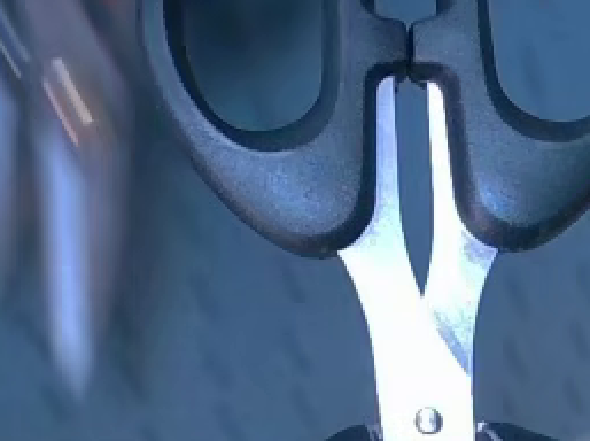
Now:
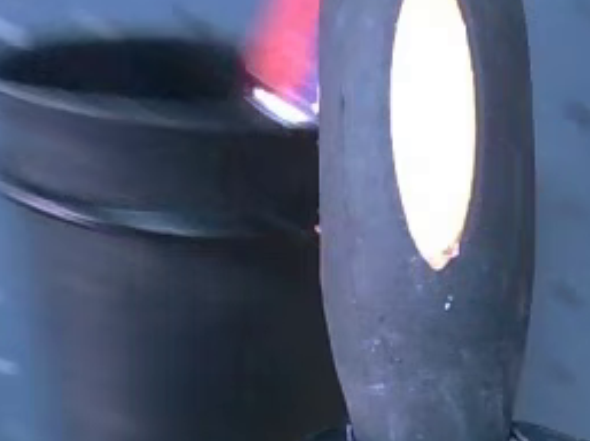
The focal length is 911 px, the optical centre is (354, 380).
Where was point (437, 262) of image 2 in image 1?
moved
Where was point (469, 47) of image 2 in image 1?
out of view
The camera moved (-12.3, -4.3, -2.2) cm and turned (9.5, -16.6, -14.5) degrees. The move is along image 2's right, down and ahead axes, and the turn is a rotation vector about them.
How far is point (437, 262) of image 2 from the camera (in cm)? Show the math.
Match in image 1: it moved, so can't triangulate
Depth by eye ~ 9.2 cm
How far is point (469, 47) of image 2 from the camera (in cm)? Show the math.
Match in image 1: out of view, so can't triangulate
Depth by eye ~ 9.3 cm
